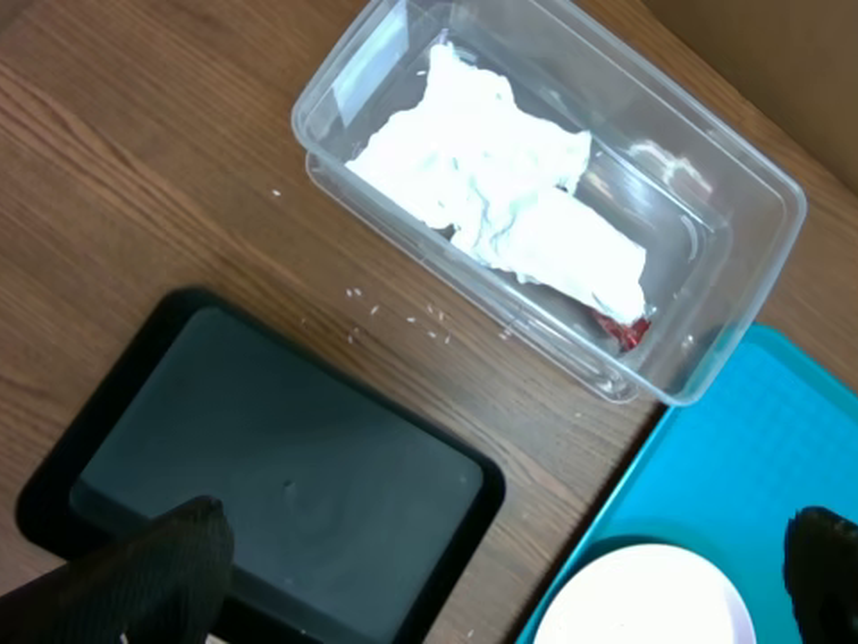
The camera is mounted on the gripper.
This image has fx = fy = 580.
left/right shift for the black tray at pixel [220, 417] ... 20.9 cm left.
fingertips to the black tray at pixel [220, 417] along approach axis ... 27.0 cm.
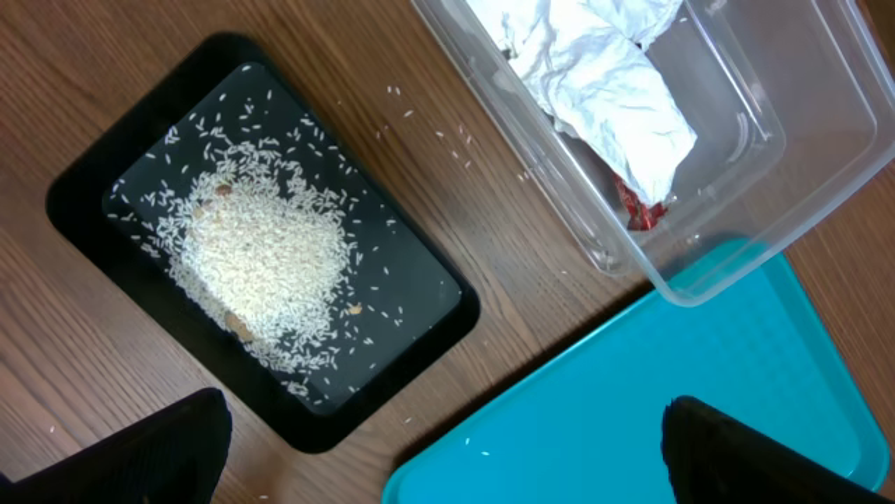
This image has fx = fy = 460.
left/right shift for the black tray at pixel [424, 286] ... 2.1 cm left.
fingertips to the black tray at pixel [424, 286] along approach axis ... 25.2 cm.
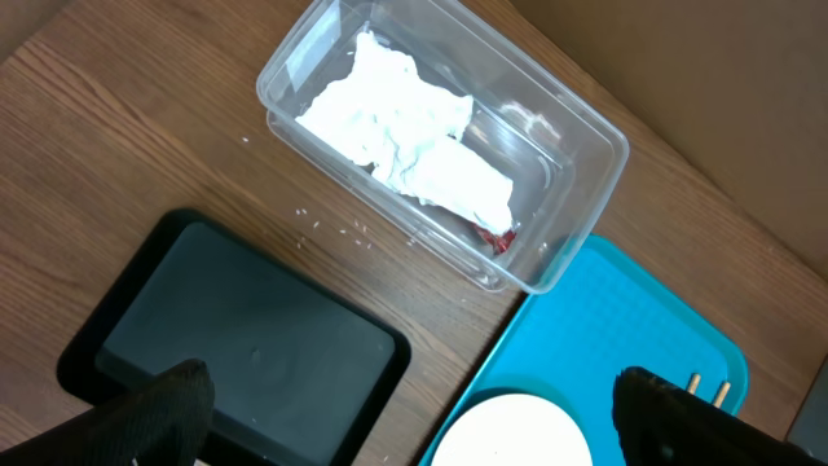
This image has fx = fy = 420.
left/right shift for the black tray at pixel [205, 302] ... 21.0 cm left.
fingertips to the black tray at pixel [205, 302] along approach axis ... 27.2 cm.
